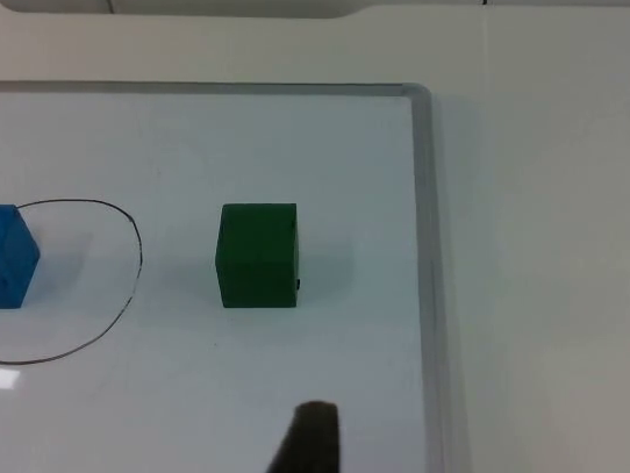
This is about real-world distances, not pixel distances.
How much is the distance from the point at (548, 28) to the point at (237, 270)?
approximately 43.4 centimeters

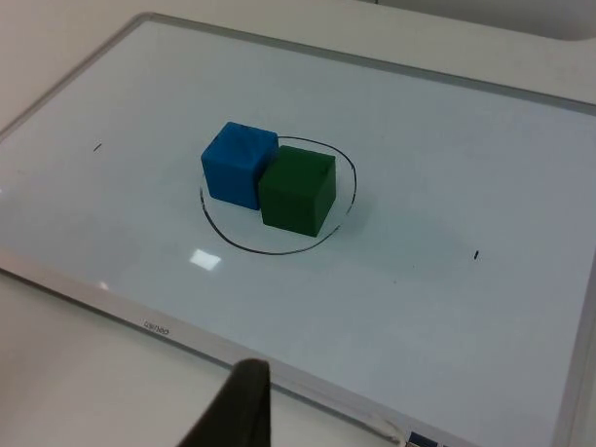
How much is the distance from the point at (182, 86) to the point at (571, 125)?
approximately 40.1 centimeters

